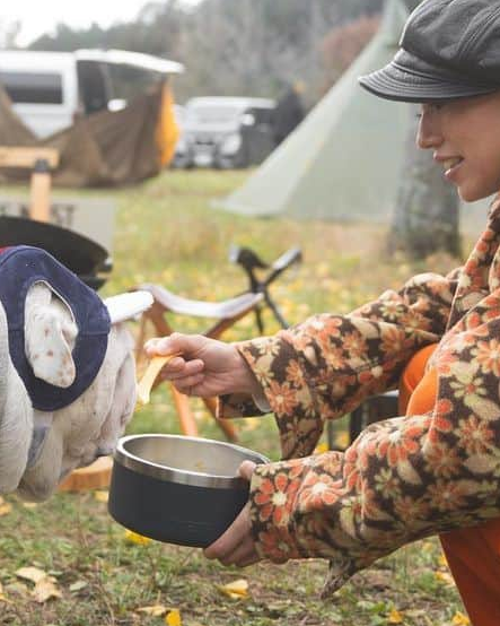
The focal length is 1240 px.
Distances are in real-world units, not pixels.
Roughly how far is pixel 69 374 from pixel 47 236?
64 centimetres

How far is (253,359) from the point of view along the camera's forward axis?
275 cm

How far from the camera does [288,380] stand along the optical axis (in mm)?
2750

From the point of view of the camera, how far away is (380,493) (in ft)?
6.91

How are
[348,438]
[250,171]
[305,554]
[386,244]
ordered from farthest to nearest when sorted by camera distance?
[250,171] > [386,244] > [348,438] > [305,554]

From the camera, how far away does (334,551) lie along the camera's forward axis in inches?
86.7

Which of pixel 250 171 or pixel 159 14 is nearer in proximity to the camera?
pixel 250 171

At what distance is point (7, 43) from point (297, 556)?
35.7 metres

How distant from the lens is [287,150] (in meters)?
15.2

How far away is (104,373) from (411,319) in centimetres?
83

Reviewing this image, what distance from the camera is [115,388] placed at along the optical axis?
2339 millimetres

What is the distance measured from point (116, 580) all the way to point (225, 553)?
134 centimetres

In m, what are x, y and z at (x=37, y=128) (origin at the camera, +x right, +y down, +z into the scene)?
(-3.76, -3.27, 21.70)

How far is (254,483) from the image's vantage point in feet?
7.34

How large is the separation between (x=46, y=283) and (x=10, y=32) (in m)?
35.7

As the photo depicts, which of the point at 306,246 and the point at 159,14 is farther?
the point at 159,14

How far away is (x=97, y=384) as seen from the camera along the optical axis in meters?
2.28

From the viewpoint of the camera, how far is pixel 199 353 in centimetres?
274

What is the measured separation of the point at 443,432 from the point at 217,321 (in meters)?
2.77

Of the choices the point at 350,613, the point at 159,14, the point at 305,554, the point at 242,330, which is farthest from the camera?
the point at 159,14

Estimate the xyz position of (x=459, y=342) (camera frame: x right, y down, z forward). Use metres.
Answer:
(0.35, 0.05, 2.11)

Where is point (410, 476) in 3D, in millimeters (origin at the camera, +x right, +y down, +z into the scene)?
(258, 262, 2071)

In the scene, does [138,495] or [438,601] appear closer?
[138,495]
